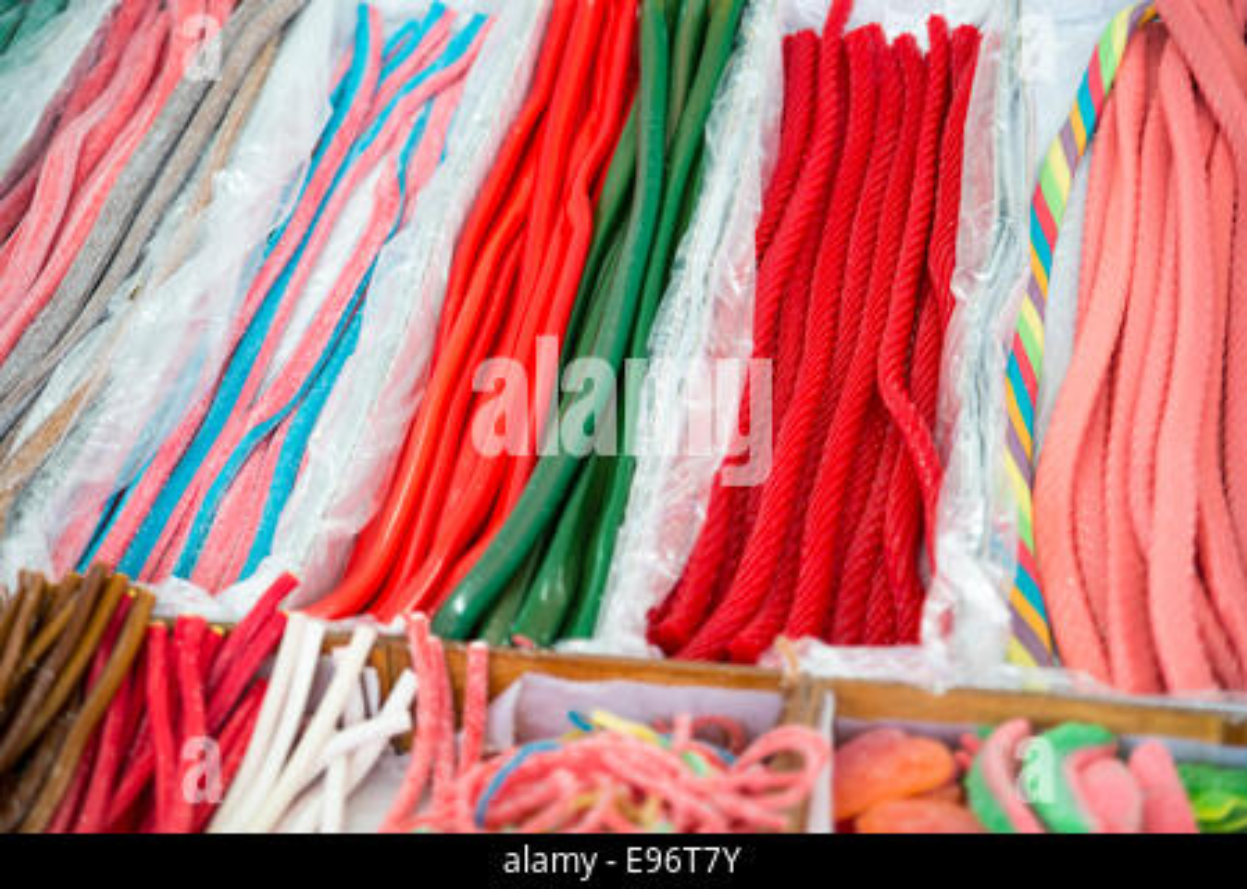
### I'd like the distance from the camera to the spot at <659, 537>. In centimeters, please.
85.1 centimetres or so.

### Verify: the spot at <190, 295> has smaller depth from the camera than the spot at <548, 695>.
no

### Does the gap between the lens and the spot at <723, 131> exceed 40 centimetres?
yes

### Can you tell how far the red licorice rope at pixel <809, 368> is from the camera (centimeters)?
I'd estimate 88.2 centimetres.

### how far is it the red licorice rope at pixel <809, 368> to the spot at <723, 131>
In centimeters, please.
The distance is about 18.4 centimetres.

